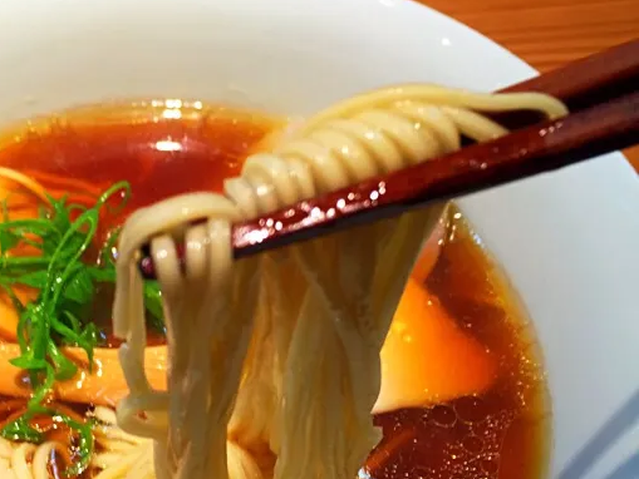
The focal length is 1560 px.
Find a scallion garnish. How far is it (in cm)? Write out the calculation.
Location: (50, 299)
Edges: (45, 196), (73, 472)
Apparent span = √((73 - 45)² + (472 - 196)²) = 277 px
True span ≈ 5.7 cm
Distance = focal length · true span / apparent span = 1560 · 5.7 / 277 = 32.1 cm
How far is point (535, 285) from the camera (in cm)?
30.6
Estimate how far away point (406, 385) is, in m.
0.309
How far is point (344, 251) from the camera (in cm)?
22.8
